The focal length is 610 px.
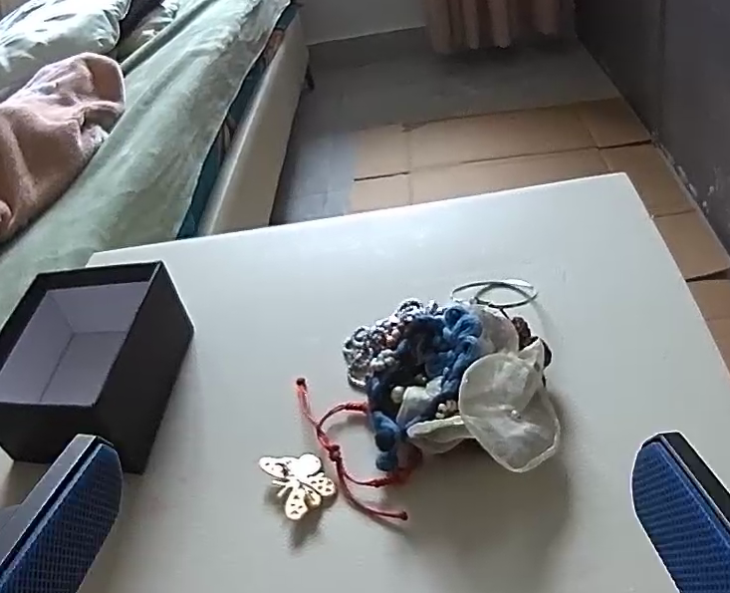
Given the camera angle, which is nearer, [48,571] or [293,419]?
[48,571]

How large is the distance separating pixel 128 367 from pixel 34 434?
0.071 meters

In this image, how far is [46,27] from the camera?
86.8 cm

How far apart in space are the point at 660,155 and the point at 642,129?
0.400ft

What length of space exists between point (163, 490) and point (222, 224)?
1.916ft

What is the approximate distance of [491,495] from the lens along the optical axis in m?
0.267

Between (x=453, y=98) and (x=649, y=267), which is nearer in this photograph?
(x=649, y=267)

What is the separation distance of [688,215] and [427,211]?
80.7cm

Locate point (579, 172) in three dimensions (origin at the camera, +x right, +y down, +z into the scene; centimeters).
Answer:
(43.7, -24.9, 118.4)

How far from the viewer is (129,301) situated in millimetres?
381

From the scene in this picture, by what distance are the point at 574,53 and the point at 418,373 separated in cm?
162.4

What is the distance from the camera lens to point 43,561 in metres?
0.078

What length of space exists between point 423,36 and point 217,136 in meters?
1.084

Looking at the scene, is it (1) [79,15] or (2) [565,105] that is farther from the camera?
(2) [565,105]

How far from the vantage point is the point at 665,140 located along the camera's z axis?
1139mm

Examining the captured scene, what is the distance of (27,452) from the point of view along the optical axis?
0.319m

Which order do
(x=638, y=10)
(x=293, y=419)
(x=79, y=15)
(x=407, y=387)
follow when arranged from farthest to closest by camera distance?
(x=638, y=10) > (x=79, y=15) > (x=293, y=419) > (x=407, y=387)

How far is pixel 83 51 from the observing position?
2.718 ft

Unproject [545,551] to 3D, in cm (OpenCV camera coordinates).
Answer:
(7.6, 11.0, 23.9)

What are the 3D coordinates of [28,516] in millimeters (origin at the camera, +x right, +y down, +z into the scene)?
(-52, 34, 80)

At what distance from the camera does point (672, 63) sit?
1.015 metres

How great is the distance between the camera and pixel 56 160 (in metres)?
0.593

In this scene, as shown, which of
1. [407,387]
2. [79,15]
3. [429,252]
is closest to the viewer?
[407,387]
